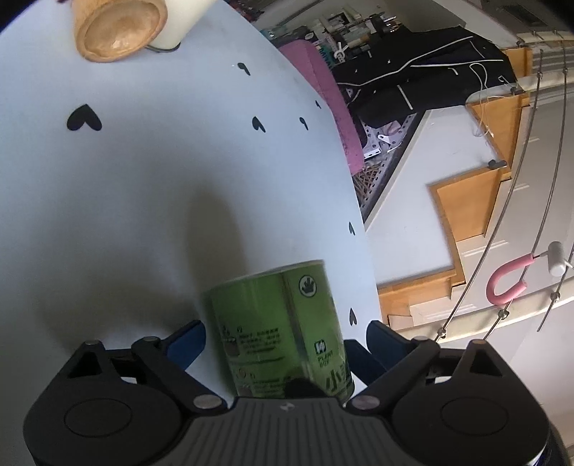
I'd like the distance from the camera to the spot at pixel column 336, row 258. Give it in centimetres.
37.0 cm

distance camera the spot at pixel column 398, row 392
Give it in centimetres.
6.3 cm

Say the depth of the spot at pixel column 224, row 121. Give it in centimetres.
23.4 cm

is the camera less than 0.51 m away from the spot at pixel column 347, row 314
yes

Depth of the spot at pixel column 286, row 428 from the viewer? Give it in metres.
0.051 m

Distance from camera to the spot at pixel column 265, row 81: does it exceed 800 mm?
no

